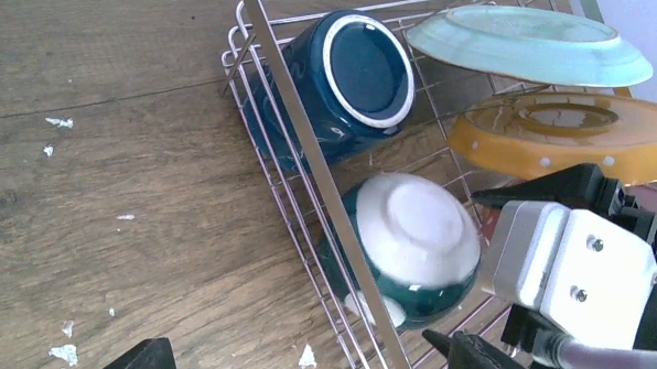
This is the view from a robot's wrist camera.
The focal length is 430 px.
1. In the picture, would the mint-green plate located at column 518, row 42 be moved right or left to get to the dark blue mug located at column 349, row 68?
A: left
B: right
A: left
2. If the gripper were moved 420 millimetres forward, would its fingertips pass beyond the dark blue mug located at column 349, row 68?
A: No
B: Yes
B: Yes
